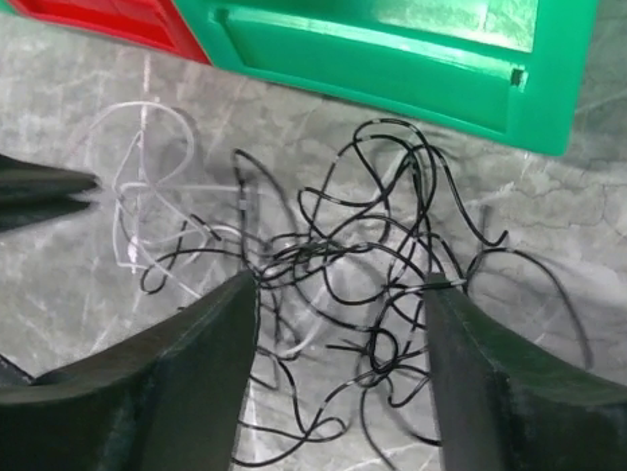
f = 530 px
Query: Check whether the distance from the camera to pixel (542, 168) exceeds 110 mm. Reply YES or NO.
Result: YES
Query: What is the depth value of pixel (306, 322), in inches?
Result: That's 8.8 in.
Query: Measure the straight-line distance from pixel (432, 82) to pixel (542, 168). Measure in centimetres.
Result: Roughly 5.2 cm.
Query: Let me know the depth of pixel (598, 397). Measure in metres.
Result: Roughly 0.060 m from the viewpoint.
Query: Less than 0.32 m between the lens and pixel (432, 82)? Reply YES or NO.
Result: YES
